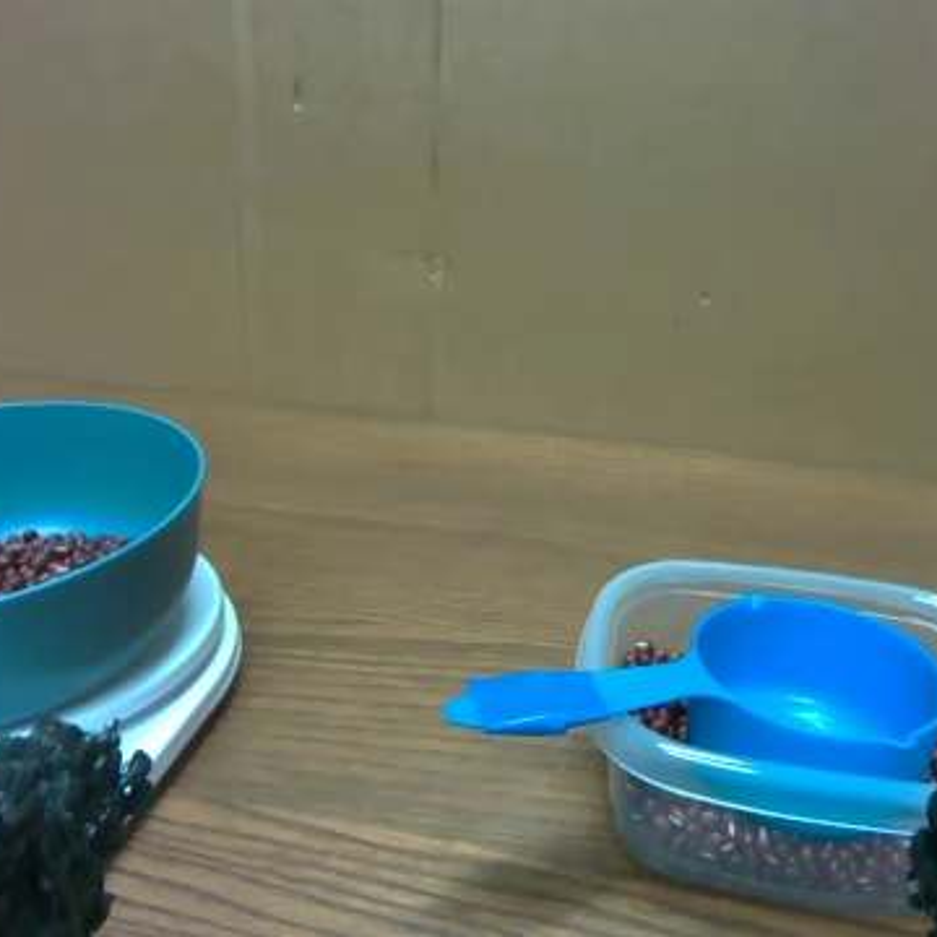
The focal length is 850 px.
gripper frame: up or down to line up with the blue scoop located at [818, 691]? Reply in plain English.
To aim directly at the blue scoop located at [818, 691], the end effector must shift, in its own frame, down.

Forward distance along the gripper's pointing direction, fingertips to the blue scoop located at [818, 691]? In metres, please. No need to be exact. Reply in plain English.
The remaining forward travel before the fingers are even with the blue scoop located at [818, 691] is 0.18m.

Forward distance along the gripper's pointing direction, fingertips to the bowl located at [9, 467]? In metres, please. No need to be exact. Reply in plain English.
The remaining forward travel before the fingers are even with the bowl located at [9, 467] is 0.27m.

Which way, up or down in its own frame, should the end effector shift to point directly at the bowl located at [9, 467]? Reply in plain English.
For pointing at the bowl located at [9, 467], the required vertical shift in the tool frame is down.

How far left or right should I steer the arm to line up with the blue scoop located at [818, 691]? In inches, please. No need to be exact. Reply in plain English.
With respect to the gripper tips, the lateral displacement of the blue scoop located at [818, 691] is 4in to the right.

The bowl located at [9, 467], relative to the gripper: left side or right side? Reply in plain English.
In the photo, the bowl located at [9, 467] is found to the left of the gripper.

